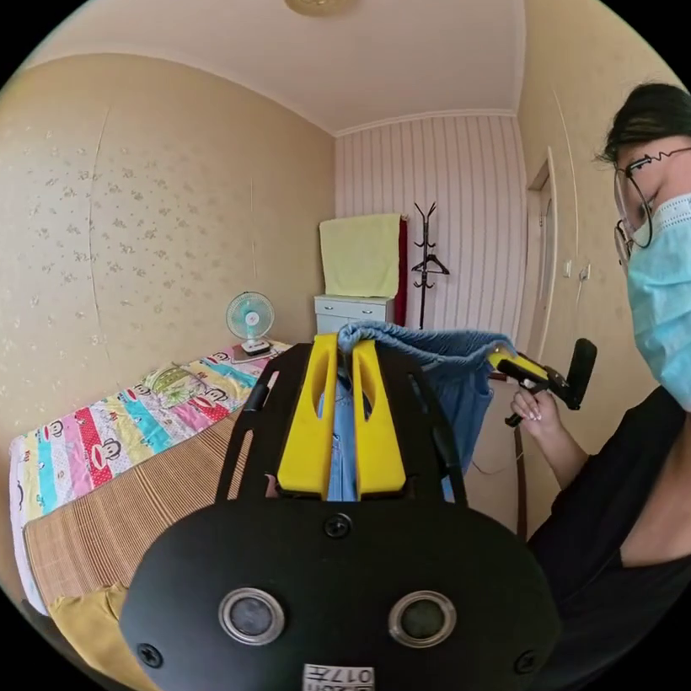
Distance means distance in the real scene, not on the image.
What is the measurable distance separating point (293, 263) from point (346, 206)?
127.7cm

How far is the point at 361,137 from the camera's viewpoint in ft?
8.952

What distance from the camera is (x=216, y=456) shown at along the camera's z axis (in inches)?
38.51

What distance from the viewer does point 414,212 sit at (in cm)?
276.6

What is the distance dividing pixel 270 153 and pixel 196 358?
7.773ft

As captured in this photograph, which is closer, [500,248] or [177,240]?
[177,240]

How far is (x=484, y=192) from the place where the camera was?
2272mm

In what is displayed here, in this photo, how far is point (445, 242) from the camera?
8.872ft

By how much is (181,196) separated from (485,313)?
3.566 metres

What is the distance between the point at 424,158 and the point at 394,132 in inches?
25.13

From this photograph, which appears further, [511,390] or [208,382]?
[511,390]

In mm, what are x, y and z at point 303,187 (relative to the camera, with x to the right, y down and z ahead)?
(-553, -2065, 2685)

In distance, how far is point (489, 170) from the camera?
2151mm

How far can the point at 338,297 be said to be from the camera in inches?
125.70

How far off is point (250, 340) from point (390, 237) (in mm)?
2002

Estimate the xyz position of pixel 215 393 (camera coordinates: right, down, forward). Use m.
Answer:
(-0.915, 0.341, 1.509)

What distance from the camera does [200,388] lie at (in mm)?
1549

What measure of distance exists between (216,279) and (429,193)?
2.737 meters

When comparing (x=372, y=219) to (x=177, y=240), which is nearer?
(x=177, y=240)

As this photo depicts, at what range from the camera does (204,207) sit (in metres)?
1.718

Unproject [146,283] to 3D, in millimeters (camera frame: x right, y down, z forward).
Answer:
(-1586, -485, 1457)
